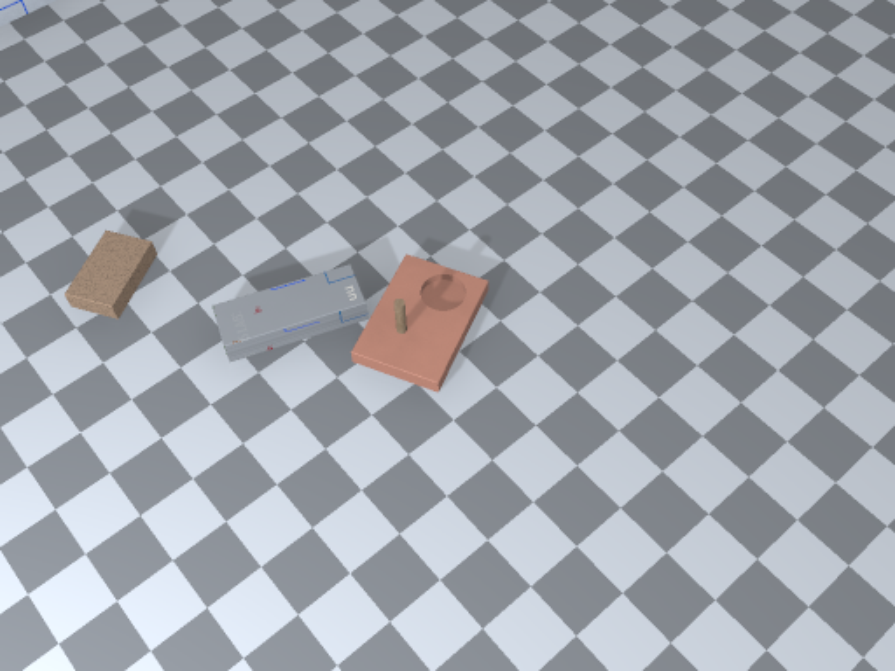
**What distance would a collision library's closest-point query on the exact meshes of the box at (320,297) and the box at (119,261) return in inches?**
3.1

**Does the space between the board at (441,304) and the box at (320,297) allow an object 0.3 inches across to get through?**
no

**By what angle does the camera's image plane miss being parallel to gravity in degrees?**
57

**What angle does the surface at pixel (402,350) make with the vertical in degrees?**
90

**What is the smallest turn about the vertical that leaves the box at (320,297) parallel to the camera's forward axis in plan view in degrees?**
70

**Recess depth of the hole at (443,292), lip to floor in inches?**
0.3

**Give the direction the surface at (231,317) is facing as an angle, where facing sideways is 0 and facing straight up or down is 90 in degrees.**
90

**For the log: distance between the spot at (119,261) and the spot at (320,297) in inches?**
6.9

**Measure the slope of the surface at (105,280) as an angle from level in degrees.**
0

